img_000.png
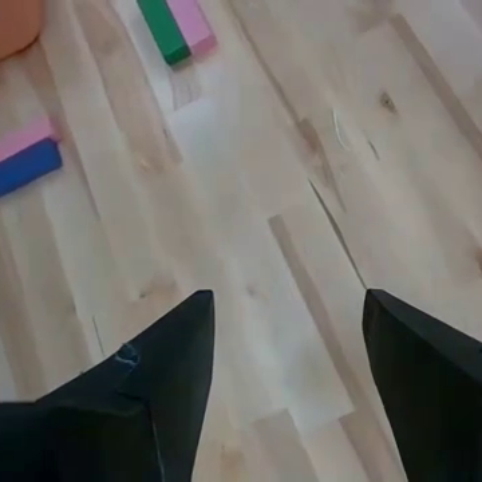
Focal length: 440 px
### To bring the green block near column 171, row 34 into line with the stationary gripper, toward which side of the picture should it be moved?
right

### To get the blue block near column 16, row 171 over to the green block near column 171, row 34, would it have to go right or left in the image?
right

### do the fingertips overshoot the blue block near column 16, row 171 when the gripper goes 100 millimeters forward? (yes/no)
No

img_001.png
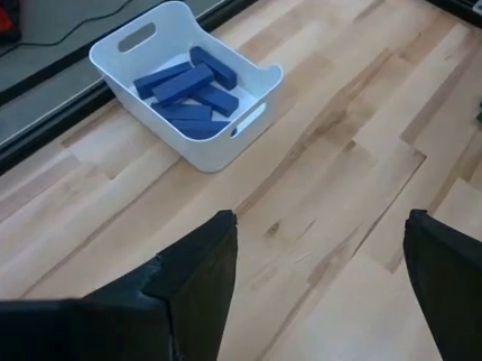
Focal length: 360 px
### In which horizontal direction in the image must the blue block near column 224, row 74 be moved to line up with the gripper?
right

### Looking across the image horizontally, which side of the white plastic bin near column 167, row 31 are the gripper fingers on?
right

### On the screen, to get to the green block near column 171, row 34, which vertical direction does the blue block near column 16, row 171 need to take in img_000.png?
up

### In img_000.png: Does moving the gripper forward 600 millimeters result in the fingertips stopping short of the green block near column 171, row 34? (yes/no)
No

